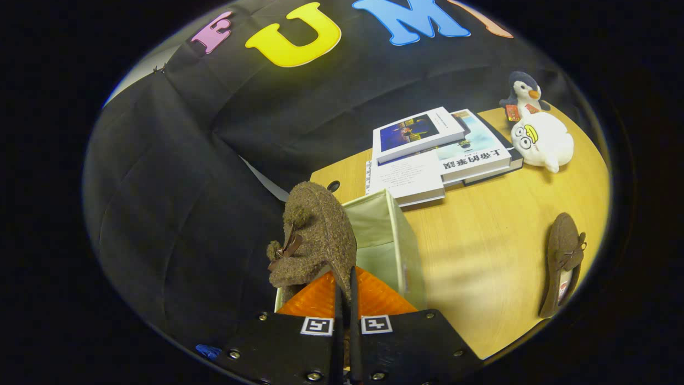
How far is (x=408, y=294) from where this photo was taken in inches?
6.28

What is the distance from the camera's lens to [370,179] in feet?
1.447

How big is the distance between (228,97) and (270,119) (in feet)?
0.856

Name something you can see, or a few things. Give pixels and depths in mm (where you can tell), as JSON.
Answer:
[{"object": "storage box", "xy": [394, 242]}, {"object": "brown shoe", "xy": [314, 236], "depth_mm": 140}, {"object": "penguin toy", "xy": [523, 95]}, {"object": "counter", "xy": [485, 258], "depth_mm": 230}, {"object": "white plush toy", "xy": [542, 139]}]

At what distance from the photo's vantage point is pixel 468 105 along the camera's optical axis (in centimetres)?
49.2

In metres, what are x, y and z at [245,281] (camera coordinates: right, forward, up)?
(-0.417, 0.609, -0.431)

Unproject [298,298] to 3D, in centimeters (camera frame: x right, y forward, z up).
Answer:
(-2.7, 9.1, -7.4)

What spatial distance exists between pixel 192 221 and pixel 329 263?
729 millimetres

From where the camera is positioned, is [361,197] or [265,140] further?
[265,140]

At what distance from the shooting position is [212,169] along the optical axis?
2.226 ft

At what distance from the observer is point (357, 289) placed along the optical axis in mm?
98

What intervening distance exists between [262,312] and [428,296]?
315 millimetres

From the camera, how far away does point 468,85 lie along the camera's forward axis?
0.423 metres

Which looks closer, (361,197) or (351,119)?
(361,197)

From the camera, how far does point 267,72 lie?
511 millimetres

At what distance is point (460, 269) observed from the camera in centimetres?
25.0

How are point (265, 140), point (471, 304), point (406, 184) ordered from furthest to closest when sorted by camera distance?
point (265, 140)
point (406, 184)
point (471, 304)

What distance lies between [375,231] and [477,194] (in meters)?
0.243
